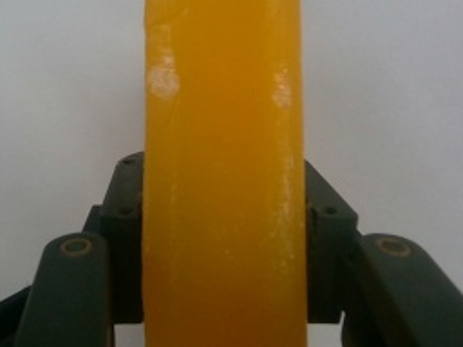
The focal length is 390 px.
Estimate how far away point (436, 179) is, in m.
0.156
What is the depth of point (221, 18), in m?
0.076
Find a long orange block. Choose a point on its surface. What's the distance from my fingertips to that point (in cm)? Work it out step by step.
Where the fingertips would meet: pixel (207, 183), depth ≈ 11.2 cm
Long orange block: pixel (223, 205), depth ≈ 7.4 cm
Forward = object depth - fingertip depth = 7.4 - 11.2 = -3.8 cm
Right of the fingertips ≈ 0.0 cm
Down from the fingertips ≈ 0.2 cm
Distance = √(forward² + right² + down²) = √((-3.8)² + 0.0² + 0.2²) = 3.8 cm
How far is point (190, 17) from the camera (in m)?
0.076
